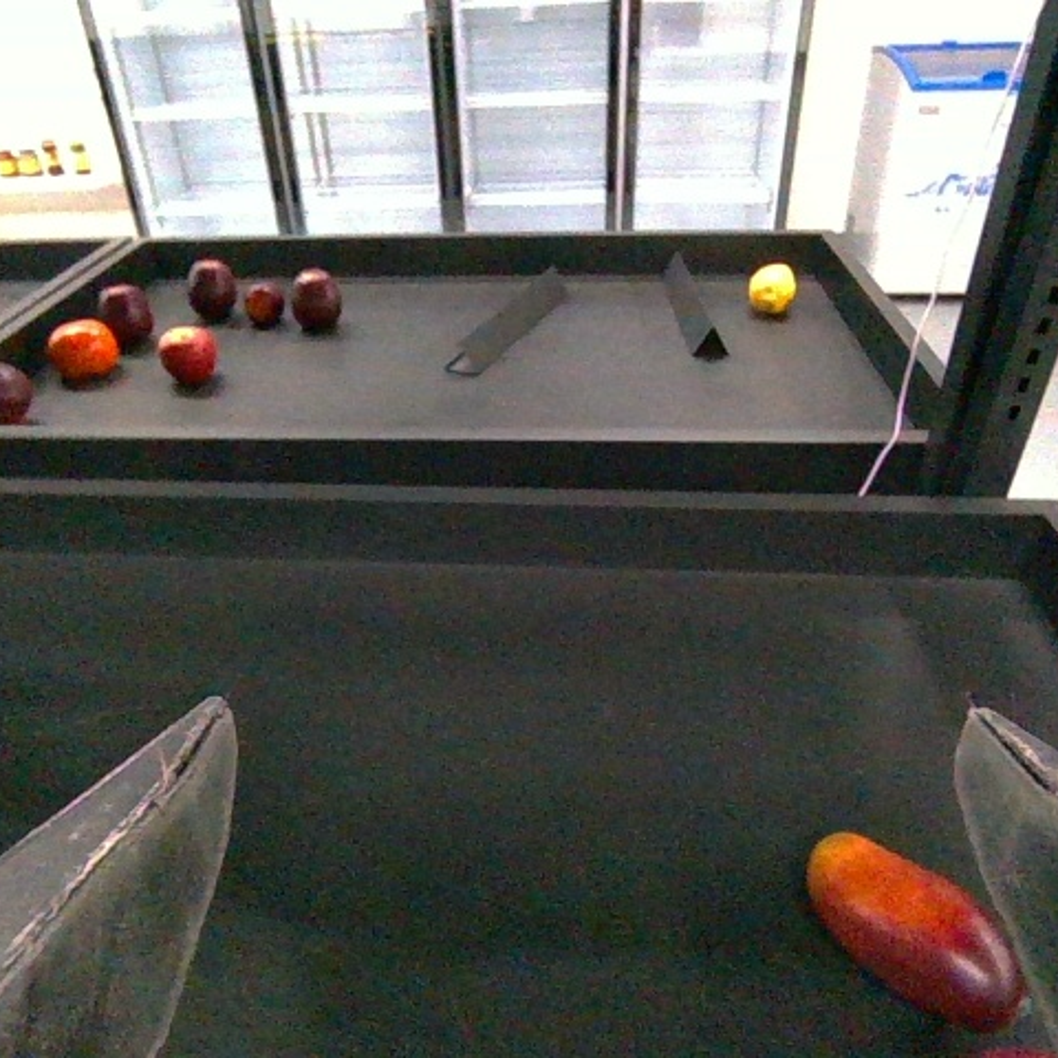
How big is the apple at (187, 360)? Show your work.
True span ≈ 8.5 cm
Edges: (187, 327), (187, 393)
Span in pixels = 393 - 327 = 66 px
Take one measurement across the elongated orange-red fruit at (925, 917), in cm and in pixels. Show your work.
True span ≈ 6.6 cm
Edges: (879, 977), (953, 882)
Span in pixels = sqrt((953 - 879)^2 + (977 - 882)^2) = 120 px
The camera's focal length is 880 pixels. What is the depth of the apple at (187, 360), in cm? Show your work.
Depth = focal length * true span / span in pixels = 880 * 8.5 / 66 = 113.3 cm
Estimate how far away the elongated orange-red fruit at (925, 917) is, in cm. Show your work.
Depth = focal length * true span / span in pixels = 880 * 6.6 / 120 = 48.4 cm
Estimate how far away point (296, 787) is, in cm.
61.0
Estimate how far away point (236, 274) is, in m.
1.49
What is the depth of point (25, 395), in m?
1.04
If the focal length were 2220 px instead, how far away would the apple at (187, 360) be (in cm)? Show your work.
Depth = focal length * true span / span in pixels = 2220 * 8.5 / 66 = 285.9 cm
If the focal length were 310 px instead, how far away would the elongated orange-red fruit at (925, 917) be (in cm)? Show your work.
Depth = focal length * true span / span in pixels = 310 * 6.6 / 120 = 17.1 cm
